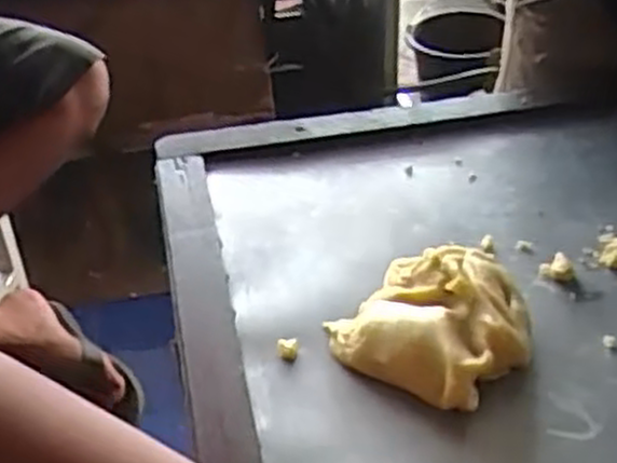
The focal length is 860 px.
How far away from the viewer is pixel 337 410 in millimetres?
520

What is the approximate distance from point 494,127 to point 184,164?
273mm

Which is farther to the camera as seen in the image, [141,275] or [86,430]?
[141,275]

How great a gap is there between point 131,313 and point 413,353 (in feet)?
3.78

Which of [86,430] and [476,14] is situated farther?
[476,14]

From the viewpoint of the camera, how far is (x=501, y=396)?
0.53 m

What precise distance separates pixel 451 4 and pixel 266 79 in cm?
58.2

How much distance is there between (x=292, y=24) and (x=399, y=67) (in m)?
0.44

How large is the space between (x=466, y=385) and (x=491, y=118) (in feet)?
1.08

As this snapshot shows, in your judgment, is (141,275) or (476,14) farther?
(476,14)

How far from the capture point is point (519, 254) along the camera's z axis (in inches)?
24.98

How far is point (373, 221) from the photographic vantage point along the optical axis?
673 mm

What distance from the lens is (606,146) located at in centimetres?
72.6

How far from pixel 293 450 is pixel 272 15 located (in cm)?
231.3

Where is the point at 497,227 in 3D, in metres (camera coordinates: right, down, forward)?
(0.146, -0.003, 0.670)

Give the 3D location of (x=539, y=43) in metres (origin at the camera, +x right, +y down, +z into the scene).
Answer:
(0.222, -0.180, 0.829)

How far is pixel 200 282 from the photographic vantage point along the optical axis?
0.60m

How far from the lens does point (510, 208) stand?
680mm

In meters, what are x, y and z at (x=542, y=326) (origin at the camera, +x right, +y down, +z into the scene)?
(0.155, 0.063, 0.576)

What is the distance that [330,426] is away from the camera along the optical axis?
20.04 inches

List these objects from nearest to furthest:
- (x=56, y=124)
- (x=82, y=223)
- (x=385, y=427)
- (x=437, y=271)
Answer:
(x=385, y=427)
(x=437, y=271)
(x=56, y=124)
(x=82, y=223)

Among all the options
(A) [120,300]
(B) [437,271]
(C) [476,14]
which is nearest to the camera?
(B) [437,271]

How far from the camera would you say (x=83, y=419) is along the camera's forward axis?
354 mm
